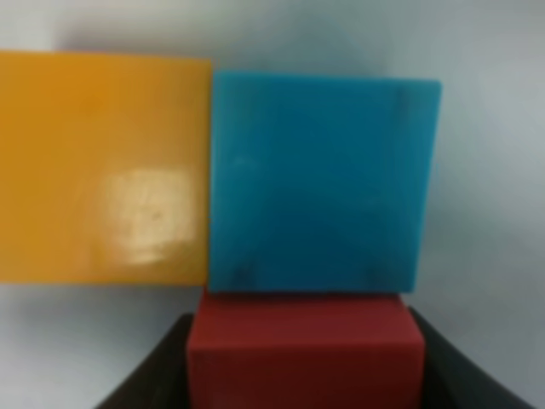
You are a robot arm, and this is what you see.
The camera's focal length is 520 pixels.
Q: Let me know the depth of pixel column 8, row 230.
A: About 9.8 cm.
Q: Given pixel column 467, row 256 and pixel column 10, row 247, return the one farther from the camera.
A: Pixel column 467, row 256.
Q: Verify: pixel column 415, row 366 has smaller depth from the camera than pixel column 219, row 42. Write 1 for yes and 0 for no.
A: 1
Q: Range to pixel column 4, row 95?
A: About 9.4 cm.
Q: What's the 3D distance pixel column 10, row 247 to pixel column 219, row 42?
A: About 6.5 cm.
